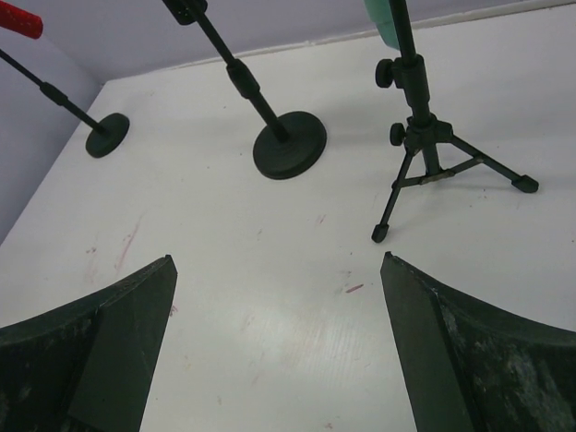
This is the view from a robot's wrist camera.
The spot at pixel <344, 211> — depth in millimetres?
Around 426 mm.
Out of the spot at pixel <534, 237> and the spot at pixel <121, 147>, which one is the farther away?
The spot at pixel <121, 147>.
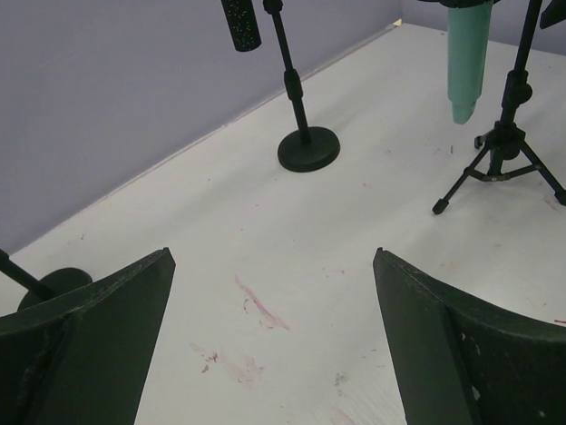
The spot at pixel <453, 215> — depth in millimetres?
Around 467 mm.
Out of the spot at pixel <191, 47> and the spot at pixel <483, 255>, which one is the farther away?
The spot at pixel <191, 47>.
